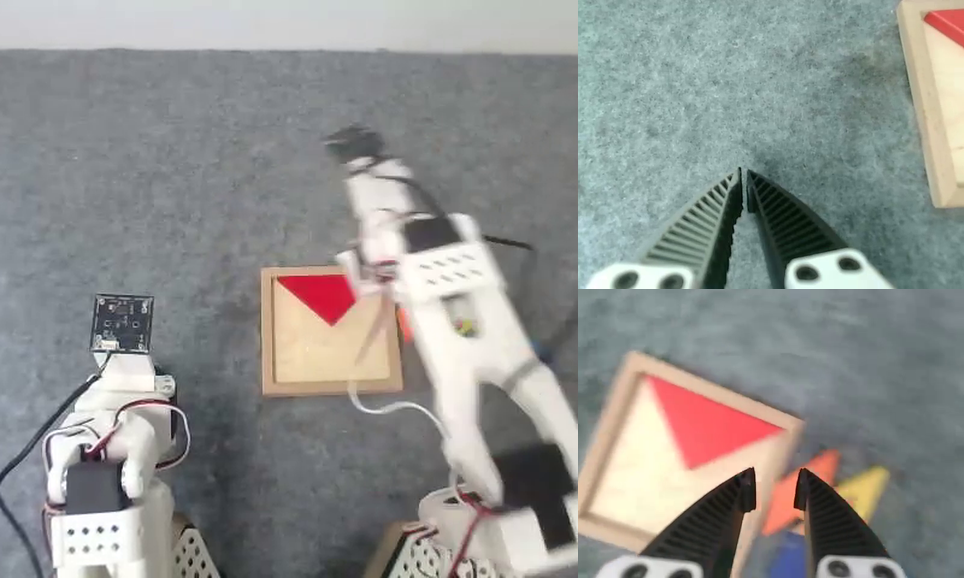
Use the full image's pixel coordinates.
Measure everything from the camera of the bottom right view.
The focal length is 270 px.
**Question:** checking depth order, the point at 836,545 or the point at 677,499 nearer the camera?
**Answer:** The point at 836,545

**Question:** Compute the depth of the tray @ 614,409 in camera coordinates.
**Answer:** Around 17.5 centimetres

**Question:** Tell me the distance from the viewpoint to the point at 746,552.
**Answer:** Around 18.7 centimetres

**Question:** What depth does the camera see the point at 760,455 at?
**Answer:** Around 18.9 centimetres

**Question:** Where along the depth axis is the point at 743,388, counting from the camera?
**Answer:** Around 18.8 centimetres

